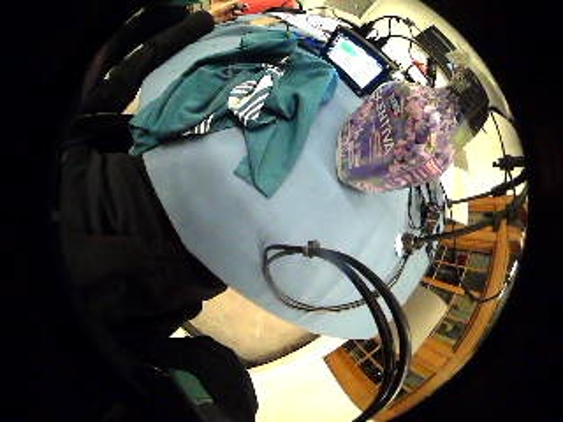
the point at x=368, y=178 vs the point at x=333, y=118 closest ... the point at x=368, y=178
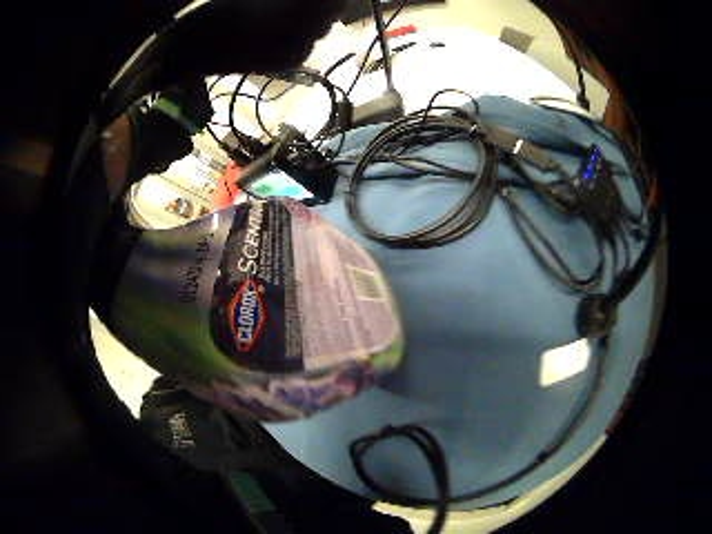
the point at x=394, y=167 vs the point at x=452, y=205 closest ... the point at x=452, y=205
